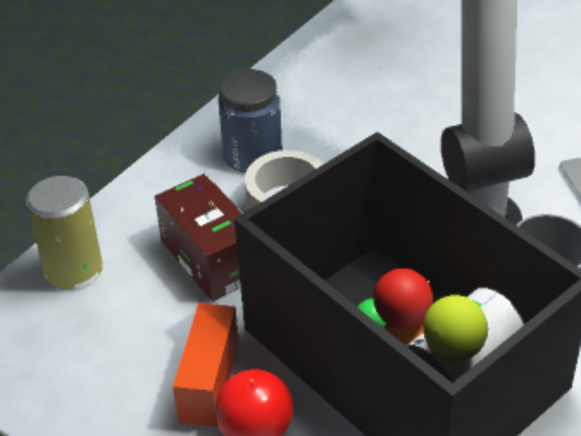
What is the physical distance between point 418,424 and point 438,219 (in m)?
0.25

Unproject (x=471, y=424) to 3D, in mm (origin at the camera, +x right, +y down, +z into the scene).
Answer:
(167, 191, 1054)

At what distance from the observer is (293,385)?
1.22 m

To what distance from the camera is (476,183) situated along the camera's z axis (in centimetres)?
124.6

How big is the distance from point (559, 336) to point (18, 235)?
5.814 feet

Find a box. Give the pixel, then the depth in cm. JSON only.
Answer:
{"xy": [200, 233], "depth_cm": 127.5}

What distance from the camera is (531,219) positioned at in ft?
4.04

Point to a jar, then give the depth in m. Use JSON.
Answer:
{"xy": [249, 118], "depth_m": 1.384}

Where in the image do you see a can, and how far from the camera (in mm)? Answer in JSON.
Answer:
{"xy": [64, 231], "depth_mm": 1257}

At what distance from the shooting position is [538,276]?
113.1 centimetres

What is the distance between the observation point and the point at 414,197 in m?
1.23

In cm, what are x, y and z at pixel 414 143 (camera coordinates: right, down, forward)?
(16.2, -9.7, 148.7)

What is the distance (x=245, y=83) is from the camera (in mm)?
1399

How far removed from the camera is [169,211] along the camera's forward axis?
130.3 centimetres

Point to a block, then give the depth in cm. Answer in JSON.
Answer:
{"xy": [206, 362], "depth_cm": 116.6}

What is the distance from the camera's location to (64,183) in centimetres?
127.2

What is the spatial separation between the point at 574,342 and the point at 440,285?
0.20 m
